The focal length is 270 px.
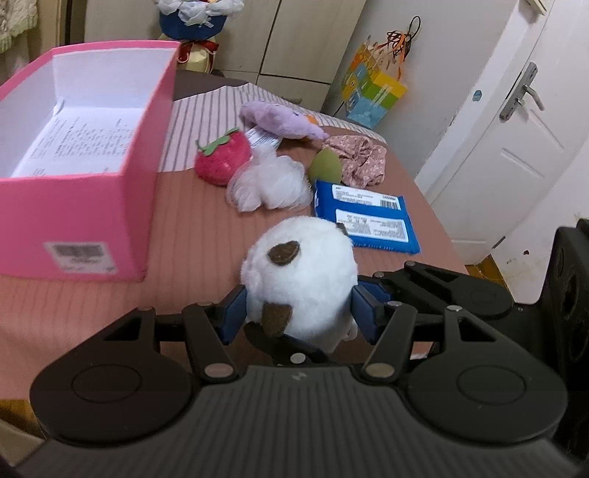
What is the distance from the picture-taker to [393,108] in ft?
2.678

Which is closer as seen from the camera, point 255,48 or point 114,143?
point 114,143

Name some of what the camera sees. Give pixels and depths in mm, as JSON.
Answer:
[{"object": "strawberry plush", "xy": [222, 158], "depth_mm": 265}, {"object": "colourful gift bag", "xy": [372, 92], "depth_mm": 748}, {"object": "blue wipes pack", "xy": [364, 217], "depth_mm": 307}, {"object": "white door", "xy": [515, 140], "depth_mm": 697}, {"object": "open pink box", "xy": [84, 221], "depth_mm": 122}]

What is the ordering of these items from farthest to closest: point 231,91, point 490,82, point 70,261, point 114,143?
point 490,82 → point 231,91 → point 114,143 → point 70,261

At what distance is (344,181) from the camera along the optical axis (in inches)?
14.09

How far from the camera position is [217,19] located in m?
0.577

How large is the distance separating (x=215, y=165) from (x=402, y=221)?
0.736 feet

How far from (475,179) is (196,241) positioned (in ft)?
3.106

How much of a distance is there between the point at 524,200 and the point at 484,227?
0.872ft

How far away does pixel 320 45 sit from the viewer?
96.7 centimetres

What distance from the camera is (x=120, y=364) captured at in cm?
5.4

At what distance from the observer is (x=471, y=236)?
1150 millimetres

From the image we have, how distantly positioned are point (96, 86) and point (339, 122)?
1.424 feet

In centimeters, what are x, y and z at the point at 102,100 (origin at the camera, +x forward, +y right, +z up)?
(29.7, -28.8, 18.6)

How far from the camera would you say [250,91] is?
20.06 inches

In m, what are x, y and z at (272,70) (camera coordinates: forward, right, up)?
(1.005, -0.101, 0.646)

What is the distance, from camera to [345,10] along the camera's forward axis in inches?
33.62

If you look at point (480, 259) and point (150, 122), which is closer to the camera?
point (150, 122)
